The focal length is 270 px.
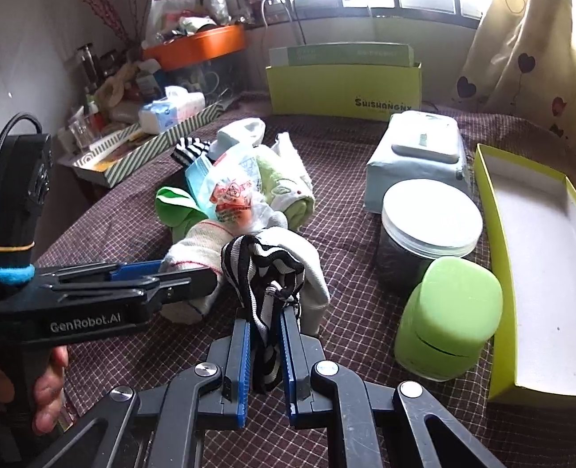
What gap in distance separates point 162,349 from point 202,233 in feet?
0.313

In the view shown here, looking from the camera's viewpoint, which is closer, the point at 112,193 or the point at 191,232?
the point at 191,232

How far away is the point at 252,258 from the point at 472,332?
0.110m

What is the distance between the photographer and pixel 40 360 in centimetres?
8.9

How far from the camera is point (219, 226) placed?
0.214 meters

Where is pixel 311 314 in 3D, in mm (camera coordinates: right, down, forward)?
(14, 47, 157)

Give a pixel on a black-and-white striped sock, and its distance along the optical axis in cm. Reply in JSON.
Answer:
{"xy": [262, 263], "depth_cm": 12.0}

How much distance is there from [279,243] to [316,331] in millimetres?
61

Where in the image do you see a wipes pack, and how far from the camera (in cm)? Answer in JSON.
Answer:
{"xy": [417, 156], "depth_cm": 21.1}

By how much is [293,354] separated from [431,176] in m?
0.181

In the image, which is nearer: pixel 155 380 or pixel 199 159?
pixel 155 380

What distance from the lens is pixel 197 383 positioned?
6.8cm

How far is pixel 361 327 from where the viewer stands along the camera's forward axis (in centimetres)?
17.2

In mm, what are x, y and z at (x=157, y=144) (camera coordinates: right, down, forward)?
(-250, -179, 470)

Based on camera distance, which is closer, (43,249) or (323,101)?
(323,101)

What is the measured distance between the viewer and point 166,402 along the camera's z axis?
0.058 metres

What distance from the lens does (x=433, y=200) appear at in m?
0.167

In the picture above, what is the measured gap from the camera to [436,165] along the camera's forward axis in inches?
7.77

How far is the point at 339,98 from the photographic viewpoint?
0.419 m
